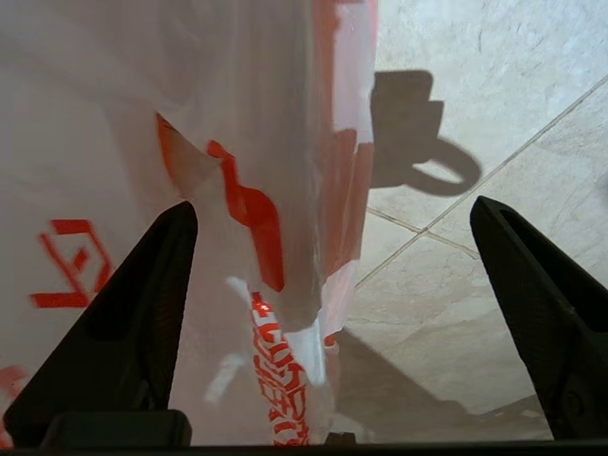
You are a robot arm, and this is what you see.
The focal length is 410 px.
The 3D distance between the new bag located at column 19, row 127 and the spot at pixel column 412, row 334 comes to 11.5 inches.
The new bag located at column 19, row 127 lies at roughly 5.9 inches from the camera.
The estimated distance from the spot at pixel column 114, row 19 to the spot at pixel column 331, row 38 is 2.7 inches.
The distance from the camera to the spot at pixel column 359, row 323 is 12.0 inches.
The spot at pixel column 114, row 19 lies at roughly 5.0 inches from the camera.
The actual distance between the spot at pixel column 359, row 323 and the spot at pixel column 571, row 91 is close to 7.7 inches.
